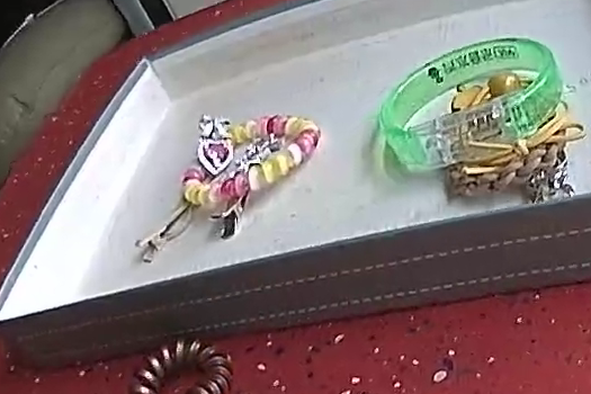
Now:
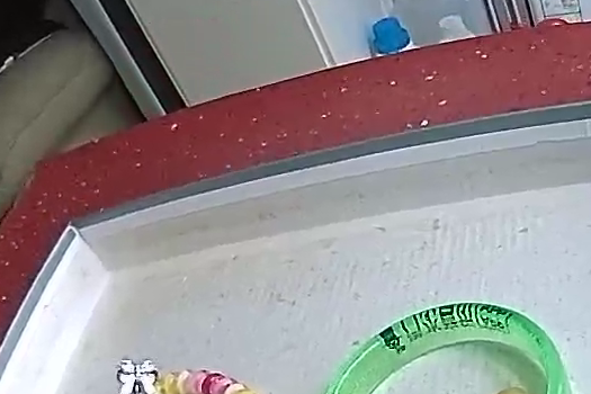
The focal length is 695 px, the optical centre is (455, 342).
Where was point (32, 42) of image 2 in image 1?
[50, 2]
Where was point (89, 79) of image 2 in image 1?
[107, 32]
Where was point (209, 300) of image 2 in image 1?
[265, 93]
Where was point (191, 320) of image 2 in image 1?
[251, 105]
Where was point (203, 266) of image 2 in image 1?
[257, 77]
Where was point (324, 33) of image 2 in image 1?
out of view
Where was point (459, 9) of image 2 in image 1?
out of view
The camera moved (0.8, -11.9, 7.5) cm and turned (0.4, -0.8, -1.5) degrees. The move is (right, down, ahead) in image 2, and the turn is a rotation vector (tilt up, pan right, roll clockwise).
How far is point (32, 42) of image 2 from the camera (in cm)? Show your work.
In image 1: (50, 2)
Lens distortion: too large to triangulate
Depth by eye ≈ 94.9 cm
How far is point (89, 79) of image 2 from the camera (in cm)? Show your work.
In image 1: (107, 32)
Lens distortion: too large to triangulate
Depth by eye ≈ 91.4 cm
